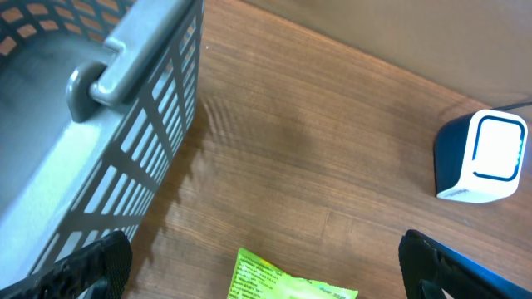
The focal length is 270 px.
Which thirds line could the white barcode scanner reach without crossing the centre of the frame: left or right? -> Right.
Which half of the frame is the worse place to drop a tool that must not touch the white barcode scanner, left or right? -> Right.
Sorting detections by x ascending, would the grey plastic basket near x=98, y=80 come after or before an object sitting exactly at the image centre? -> Before.
